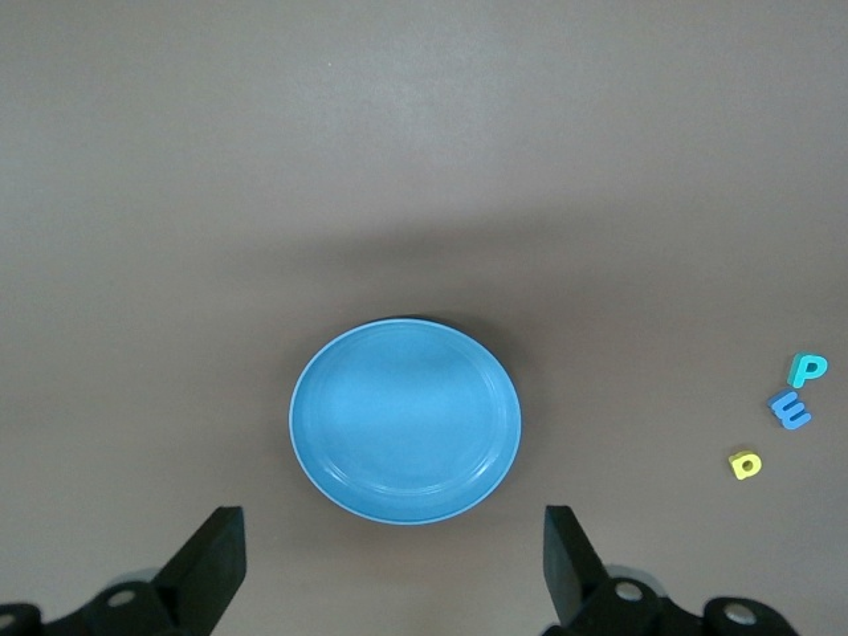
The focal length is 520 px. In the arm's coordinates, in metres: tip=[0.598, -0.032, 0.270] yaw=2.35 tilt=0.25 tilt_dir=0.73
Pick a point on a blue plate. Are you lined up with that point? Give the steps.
Blue plate: pixel (406, 419)
Going straight down, the gripper lands at: (419, 287)
Error right in the picture ≈ -0.015 m
Error up in the picture ≈ -0.119 m
Picture right, in the arm's axes = (cos(yaw), sin(yaw)) = (cos(2.35), sin(2.35)) = (-0.703, 0.711)
Picture up, in the arm's axes = (-sin(yaw), cos(yaw)) = (-0.711, -0.703)
Move = error right × picture right + error up × picture up = -0.015 × (-0.703, 0.711) + (-0.119) × (-0.711, -0.703) = (0.095, 0.073) m
Target = tip + move = (0.598, -0.032) + (0.095, 0.073) = (0.693, 0.041) m
Distance to move = √(0.095² + 0.073²) = 0.120 m
Lined up (within 0.02 m)? 0.120 ≥ 0.02, so no
